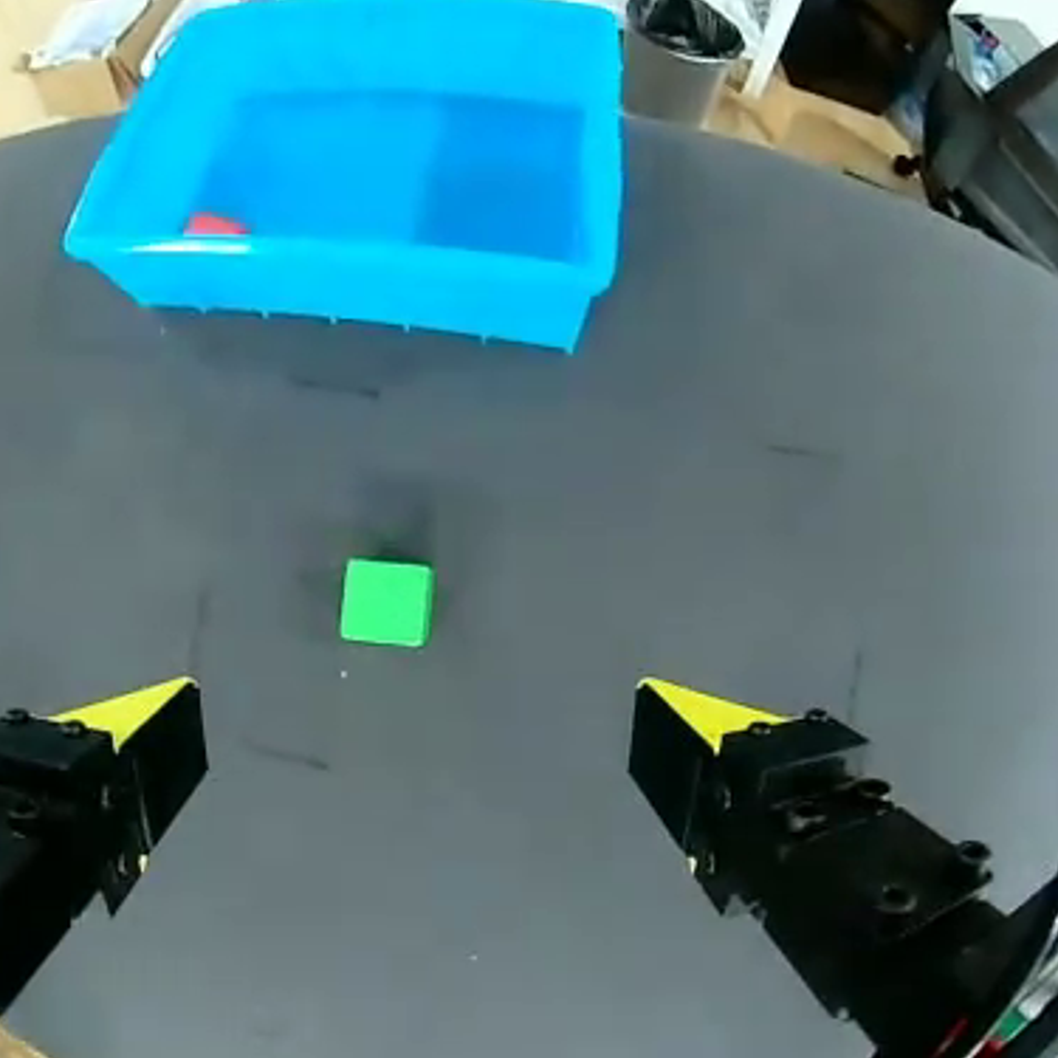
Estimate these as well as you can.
width of the green cube (cm)? Just the number.
3.1
i need the depth for the blue plastic box at 399,159
(Unit: cm) Just the number.
27.4
Camera distance of the green cube (cm)? Just the number.
20.6
